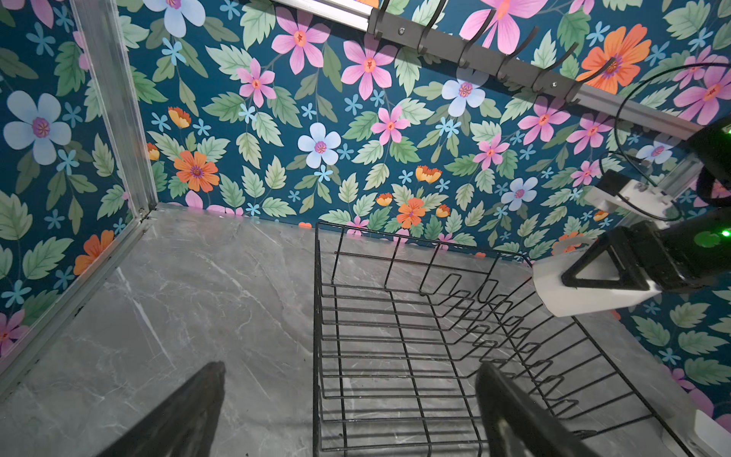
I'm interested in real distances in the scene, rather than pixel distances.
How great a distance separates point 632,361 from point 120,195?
113.0cm

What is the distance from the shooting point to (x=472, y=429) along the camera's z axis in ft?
1.204

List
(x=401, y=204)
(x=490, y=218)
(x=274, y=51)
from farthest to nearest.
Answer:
(x=490, y=218) → (x=401, y=204) → (x=274, y=51)

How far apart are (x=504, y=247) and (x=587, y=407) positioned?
37.7cm

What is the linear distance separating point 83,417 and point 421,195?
24.93 inches

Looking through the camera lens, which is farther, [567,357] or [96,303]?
[567,357]

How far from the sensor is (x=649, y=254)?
270 mm

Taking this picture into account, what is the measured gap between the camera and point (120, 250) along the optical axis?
0.459 m

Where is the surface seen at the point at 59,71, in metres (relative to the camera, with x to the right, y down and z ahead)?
(-0.410, -0.213, 0.360)

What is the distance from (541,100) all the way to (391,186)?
33.4 centimetres

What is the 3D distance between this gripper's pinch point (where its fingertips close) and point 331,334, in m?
0.346

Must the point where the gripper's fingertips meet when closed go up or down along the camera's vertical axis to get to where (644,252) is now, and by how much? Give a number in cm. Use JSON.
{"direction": "up", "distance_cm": 3.0}

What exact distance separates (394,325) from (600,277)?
29.4cm

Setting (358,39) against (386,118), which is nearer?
(358,39)

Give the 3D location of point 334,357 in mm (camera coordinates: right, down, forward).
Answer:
(-24, 180, 391)

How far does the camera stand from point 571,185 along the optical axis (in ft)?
2.062

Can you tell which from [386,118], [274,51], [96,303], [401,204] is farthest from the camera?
[401,204]

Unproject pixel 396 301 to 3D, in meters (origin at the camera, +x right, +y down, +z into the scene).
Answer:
(0.091, 0.129, 0.508)

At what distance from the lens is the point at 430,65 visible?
460 millimetres

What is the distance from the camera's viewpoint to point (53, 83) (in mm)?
354

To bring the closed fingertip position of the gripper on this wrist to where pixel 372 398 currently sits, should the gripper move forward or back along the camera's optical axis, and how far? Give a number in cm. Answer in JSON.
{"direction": "forward", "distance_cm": 26.9}

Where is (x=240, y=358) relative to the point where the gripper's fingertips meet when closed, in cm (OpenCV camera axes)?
(-15.4, 11.6, 26.5)

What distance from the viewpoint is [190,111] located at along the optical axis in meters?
0.475

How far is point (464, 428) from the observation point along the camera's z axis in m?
0.365

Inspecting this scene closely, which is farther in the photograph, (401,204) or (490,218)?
(490,218)

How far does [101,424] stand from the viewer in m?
0.275

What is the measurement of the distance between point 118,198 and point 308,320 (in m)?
0.446
